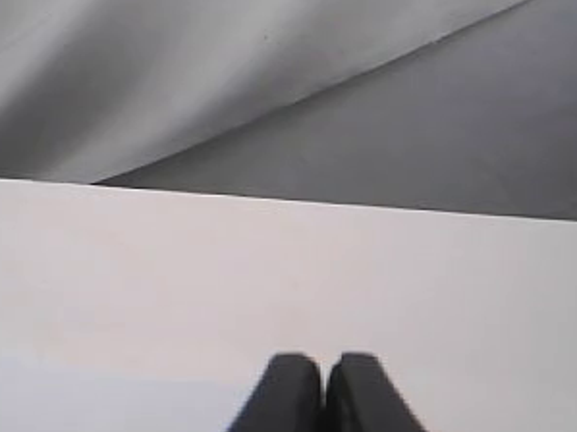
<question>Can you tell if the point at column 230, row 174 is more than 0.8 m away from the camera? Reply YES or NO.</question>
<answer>YES.</answer>
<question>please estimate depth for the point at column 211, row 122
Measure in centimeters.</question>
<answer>Approx. 108.1 cm.</answer>
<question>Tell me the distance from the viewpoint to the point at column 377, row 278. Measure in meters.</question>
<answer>Approx. 0.630 m.</answer>
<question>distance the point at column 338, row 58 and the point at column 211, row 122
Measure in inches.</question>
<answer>Approx. 7.0 in.</answer>
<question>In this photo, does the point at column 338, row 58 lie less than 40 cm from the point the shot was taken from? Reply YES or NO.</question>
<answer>NO.</answer>
